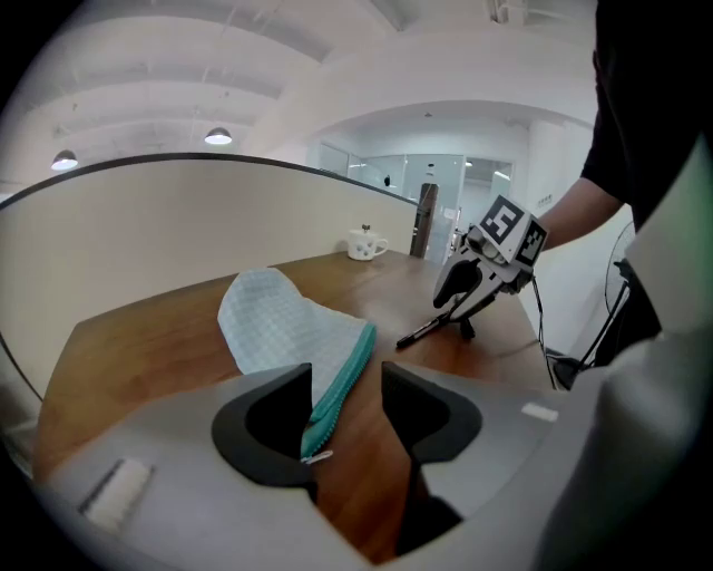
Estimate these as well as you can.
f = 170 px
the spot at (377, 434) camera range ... 105 mm.
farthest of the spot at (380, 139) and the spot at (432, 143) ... The spot at (380, 139).
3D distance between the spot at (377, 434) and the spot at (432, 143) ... 4075 mm.
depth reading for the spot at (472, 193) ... 2752 mm.
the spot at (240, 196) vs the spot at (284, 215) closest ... The spot at (240, 196).
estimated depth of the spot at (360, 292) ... 333 mm.
